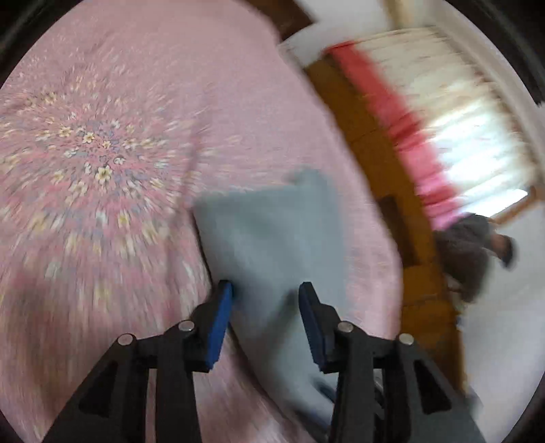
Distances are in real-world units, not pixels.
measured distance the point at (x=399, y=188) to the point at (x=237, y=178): 1658 mm.
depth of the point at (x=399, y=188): 1425 mm.
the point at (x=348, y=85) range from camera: 1556 mm.
